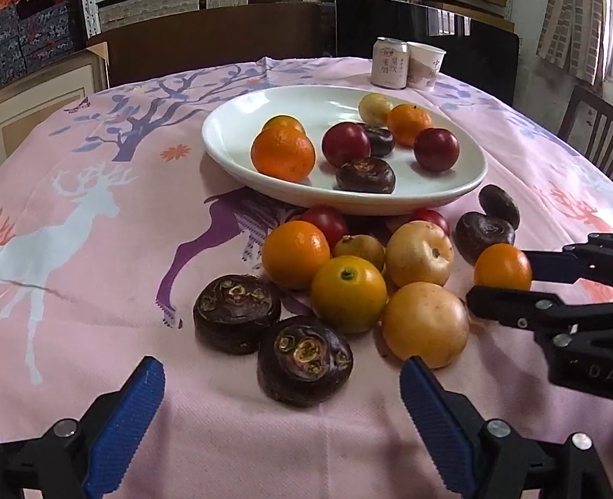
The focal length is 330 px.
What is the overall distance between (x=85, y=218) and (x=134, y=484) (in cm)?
20.6

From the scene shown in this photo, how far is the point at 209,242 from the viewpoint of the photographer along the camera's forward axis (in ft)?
0.683

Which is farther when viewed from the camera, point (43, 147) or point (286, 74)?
point (286, 74)

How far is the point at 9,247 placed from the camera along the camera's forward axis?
0.632 feet

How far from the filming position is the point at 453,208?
0.813 ft

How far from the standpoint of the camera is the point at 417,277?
0.533 ft

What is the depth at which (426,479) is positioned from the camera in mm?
103

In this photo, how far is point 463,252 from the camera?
0.684ft

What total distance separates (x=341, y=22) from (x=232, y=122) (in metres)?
1.040

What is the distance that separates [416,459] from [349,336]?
7.0 centimetres

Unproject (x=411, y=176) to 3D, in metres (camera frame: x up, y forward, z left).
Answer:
(0.063, 0.269, -0.090)

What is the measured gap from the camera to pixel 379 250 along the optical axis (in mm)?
176

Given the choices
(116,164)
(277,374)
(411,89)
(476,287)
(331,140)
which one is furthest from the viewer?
(411,89)

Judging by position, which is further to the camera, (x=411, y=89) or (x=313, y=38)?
(x=313, y=38)

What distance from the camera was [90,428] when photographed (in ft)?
0.207

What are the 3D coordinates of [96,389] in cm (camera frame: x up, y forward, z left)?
(-6.5, 12.1, 9.8)

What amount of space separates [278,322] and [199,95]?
460 mm

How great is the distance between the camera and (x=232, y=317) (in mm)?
142

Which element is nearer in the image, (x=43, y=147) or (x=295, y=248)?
(x=295, y=248)

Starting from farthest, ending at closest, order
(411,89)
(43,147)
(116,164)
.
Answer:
(411,89) > (43,147) > (116,164)

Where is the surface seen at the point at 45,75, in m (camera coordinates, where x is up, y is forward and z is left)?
(0.682, 0.813, 0.950)

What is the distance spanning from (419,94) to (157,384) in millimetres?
565

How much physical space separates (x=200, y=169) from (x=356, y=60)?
0.583 metres
